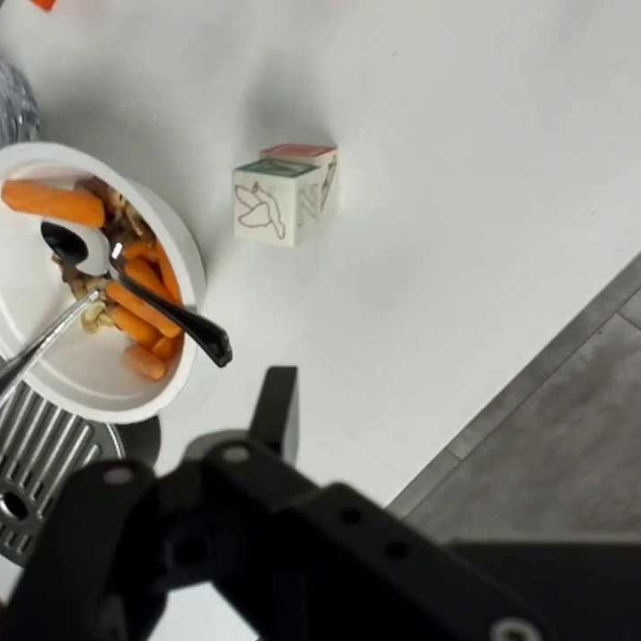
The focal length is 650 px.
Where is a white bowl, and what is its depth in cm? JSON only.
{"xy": [18, 292], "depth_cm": 38.5}
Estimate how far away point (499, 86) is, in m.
0.282
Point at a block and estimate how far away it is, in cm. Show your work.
Location: (275, 183)
Edge pixels: (234, 196), (319, 207)
Apparent size = √((319 − 234)² + (207 − 196)²) = 86 px
Actual size ≈ 3.9 cm
Distance = focal length × actual size / apparent size = 650 × 3.9 / 86 = 29.5 cm
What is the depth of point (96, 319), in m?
0.396
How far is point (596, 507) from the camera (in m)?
1.283
